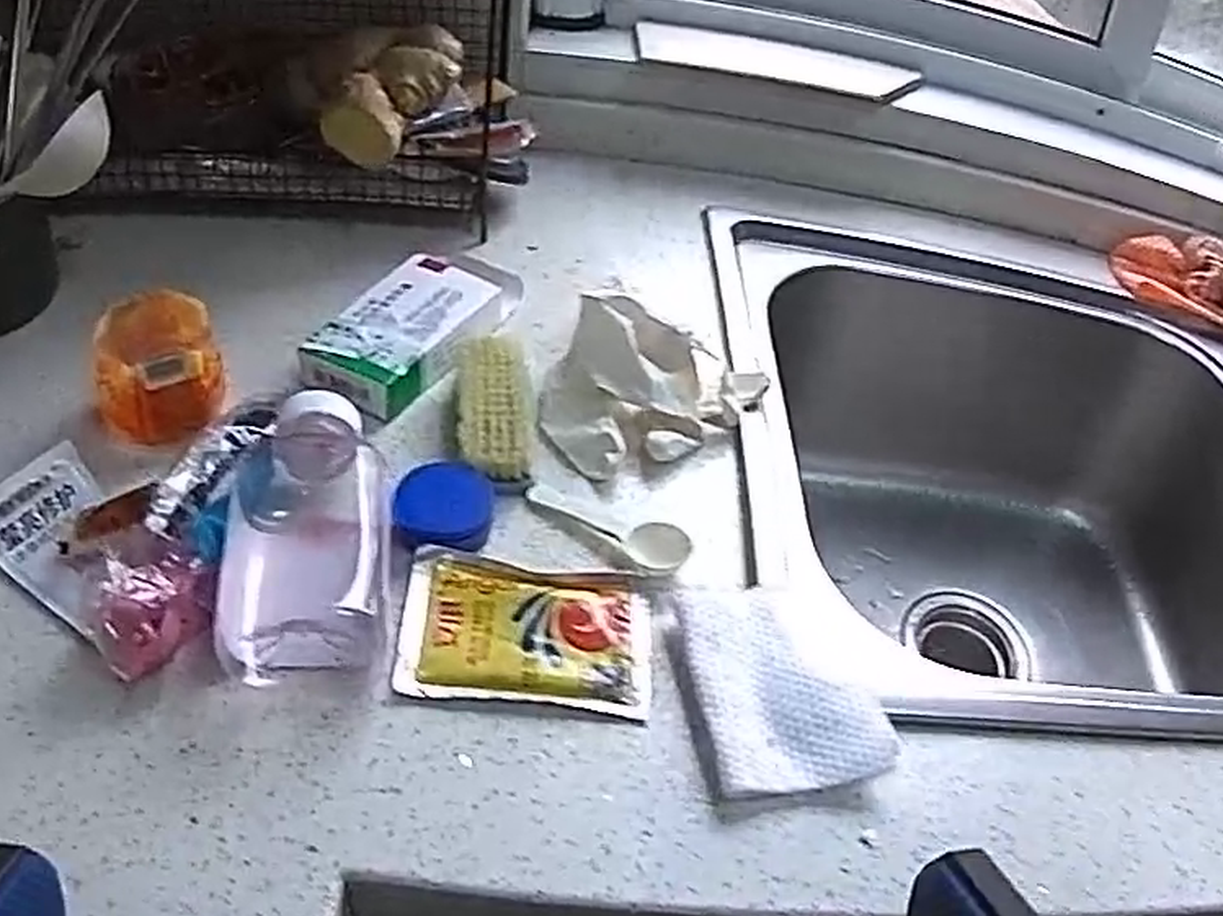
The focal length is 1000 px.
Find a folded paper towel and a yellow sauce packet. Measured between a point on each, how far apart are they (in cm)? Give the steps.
Folded paper towel: pixel (779, 694), depth ≈ 34.8 cm
Yellow sauce packet: pixel (523, 637), depth ≈ 37.1 cm
Difference across the image ≈ 9.4 cm
Depth difference = 37.1 − 34.8 = 2.3 cm
Straight-line distance = √(difference across the image² + depth difference²) = √(9.4² + 2.3²) = 9.7 cm
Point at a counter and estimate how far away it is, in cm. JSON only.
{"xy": [170, 769], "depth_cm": 33.3}
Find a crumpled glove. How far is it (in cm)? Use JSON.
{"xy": [626, 384], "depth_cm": 44.0}
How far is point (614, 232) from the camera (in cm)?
58.0
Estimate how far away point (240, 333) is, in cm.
50.1
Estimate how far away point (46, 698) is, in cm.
35.0
